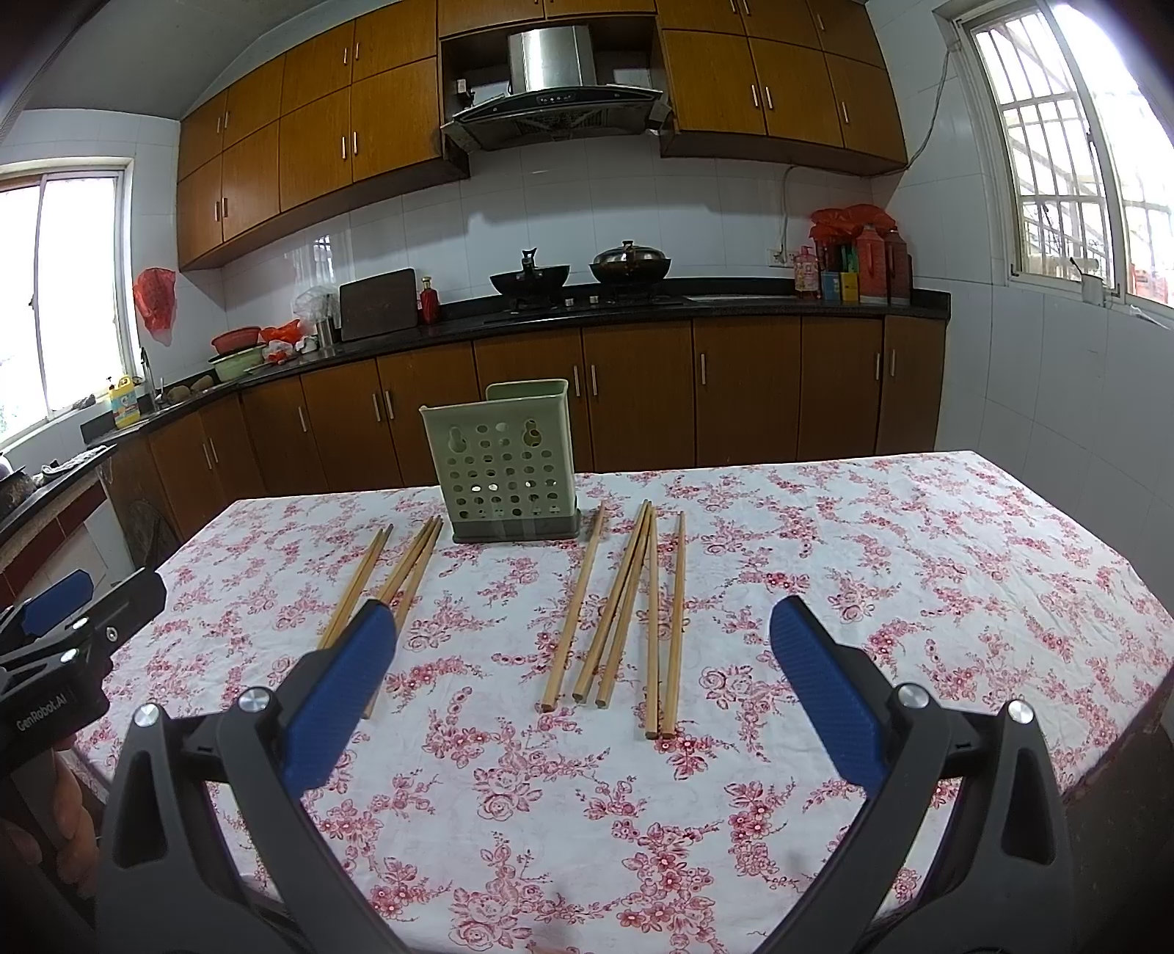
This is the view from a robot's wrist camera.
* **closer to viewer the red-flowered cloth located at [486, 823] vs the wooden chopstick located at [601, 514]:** red-flowered cloth
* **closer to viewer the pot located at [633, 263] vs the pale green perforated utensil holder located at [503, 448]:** pale green perforated utensil holder
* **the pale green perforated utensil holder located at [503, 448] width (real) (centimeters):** 13.0
